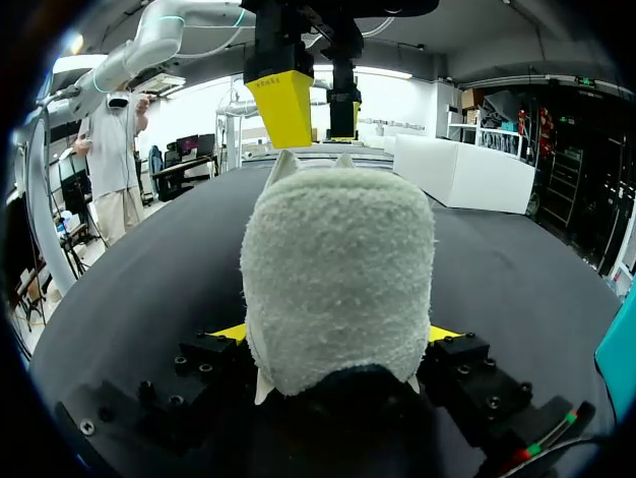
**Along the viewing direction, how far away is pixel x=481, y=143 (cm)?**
267.4 cm

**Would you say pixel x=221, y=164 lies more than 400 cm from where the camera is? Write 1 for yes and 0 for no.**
0

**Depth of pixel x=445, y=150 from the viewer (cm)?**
36.3 cm

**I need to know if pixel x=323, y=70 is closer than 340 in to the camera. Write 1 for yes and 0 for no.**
1

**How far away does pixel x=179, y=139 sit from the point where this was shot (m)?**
3.824 m

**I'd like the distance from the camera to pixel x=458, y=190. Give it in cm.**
36.4 cm

